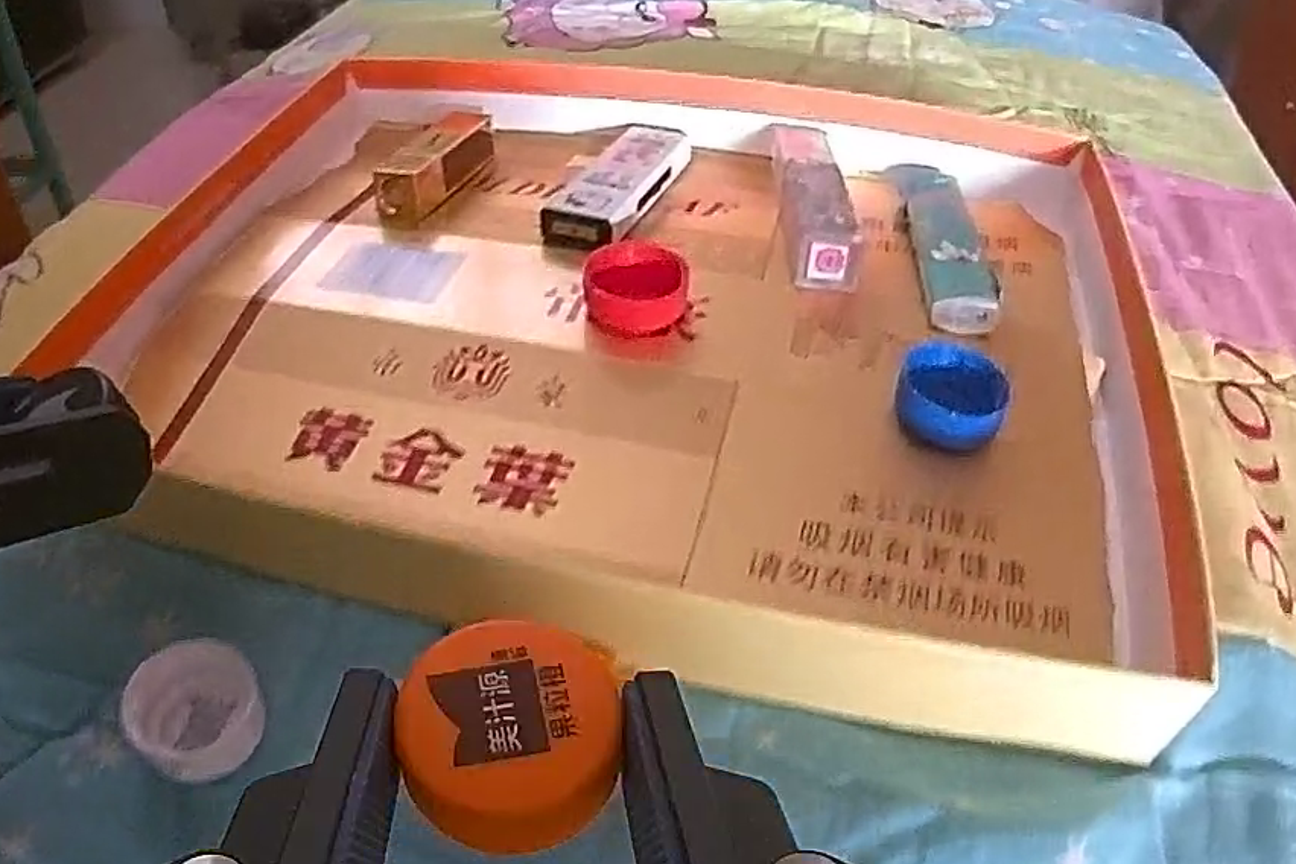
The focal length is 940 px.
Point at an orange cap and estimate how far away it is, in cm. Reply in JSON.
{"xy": [508, 753], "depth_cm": 11.2}
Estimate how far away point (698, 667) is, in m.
0.18
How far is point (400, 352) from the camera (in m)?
0.27
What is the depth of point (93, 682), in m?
0.20
